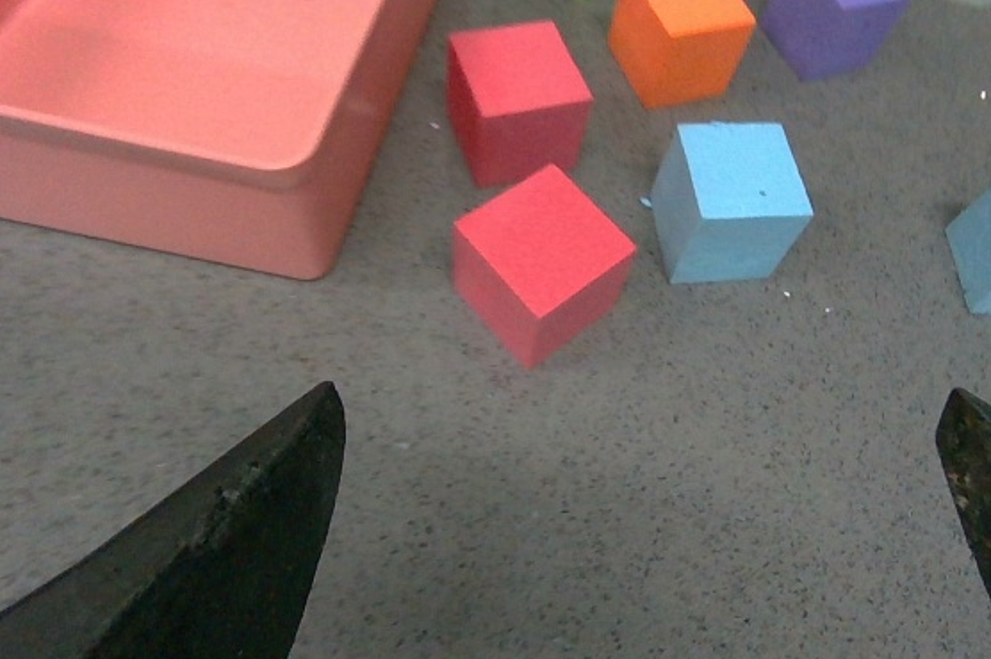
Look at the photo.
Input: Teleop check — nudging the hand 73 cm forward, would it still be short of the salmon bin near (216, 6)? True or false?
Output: false
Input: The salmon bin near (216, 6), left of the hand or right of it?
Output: left
